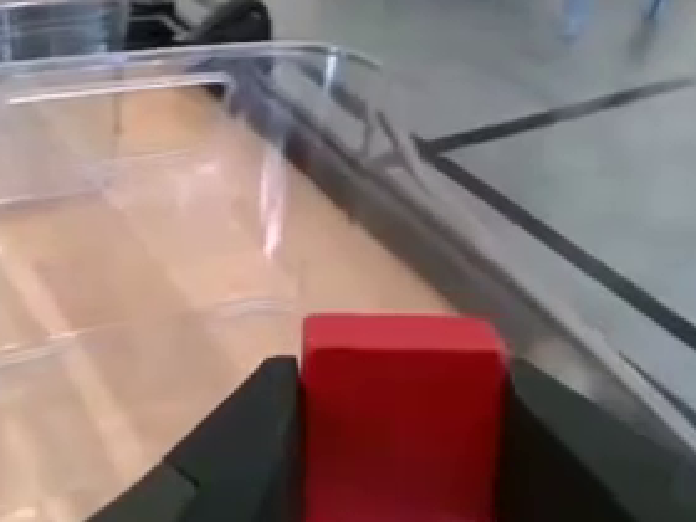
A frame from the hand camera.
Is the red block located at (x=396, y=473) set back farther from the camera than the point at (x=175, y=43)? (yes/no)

No

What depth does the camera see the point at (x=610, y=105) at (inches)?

100.4 inches

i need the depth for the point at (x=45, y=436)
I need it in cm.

26.0 centimetres

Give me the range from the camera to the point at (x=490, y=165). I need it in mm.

2127 millimetres

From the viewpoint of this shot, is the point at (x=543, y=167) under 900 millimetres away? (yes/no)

No

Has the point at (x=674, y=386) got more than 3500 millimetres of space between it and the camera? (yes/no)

No

